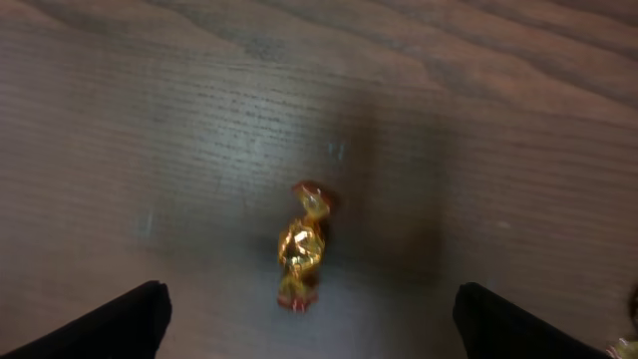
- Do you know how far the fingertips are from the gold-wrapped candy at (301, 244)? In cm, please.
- ~4.4 centimeters
